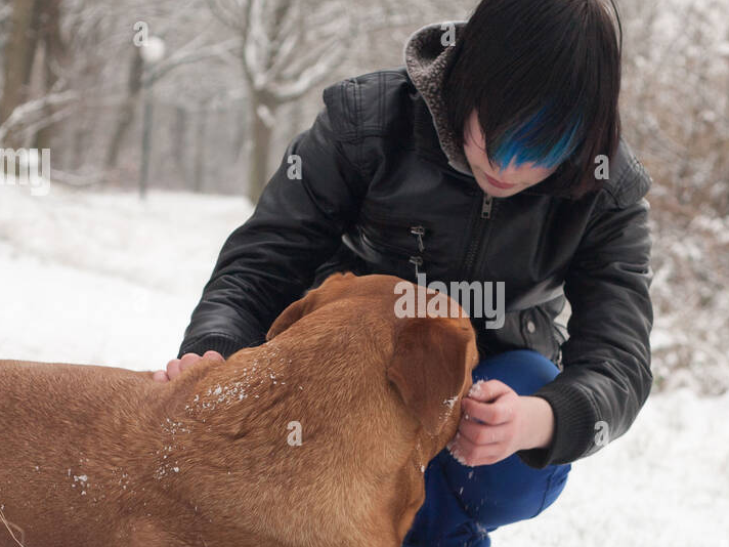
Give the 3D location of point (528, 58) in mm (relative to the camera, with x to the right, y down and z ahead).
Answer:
(447, -579, 2649)

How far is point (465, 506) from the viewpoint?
3.37 metres

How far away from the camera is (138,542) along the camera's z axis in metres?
2.40

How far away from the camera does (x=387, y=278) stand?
271 cm

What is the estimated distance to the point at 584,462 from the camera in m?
6.51

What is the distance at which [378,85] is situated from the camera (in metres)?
3.29

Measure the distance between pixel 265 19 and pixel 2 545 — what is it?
24.3 m

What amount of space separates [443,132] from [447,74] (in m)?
0.17

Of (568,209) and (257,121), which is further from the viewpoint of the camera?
(257,121)

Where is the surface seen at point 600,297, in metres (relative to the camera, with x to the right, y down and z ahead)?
(0.81, 0.08, 3.26)

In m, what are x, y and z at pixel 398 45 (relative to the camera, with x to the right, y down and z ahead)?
(0.86, -5.46, 23.86)

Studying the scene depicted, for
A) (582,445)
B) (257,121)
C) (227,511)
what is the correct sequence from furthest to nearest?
1. (257,121)
2. (582,445)
3. (227,511)

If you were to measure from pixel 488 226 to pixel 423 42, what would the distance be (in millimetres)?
623

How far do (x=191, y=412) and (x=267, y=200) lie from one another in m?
1.08

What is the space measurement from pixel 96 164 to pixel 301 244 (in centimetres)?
3718

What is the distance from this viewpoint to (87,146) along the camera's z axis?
38.0 meters

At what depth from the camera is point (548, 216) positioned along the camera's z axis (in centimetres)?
320

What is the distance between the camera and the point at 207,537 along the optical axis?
2.39 meters

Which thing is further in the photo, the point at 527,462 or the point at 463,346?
the point at 527,462

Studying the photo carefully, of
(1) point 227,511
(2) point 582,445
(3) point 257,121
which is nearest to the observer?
(1) point 227,511

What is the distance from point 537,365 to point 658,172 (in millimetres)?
8676

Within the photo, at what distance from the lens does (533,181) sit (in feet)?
9.43
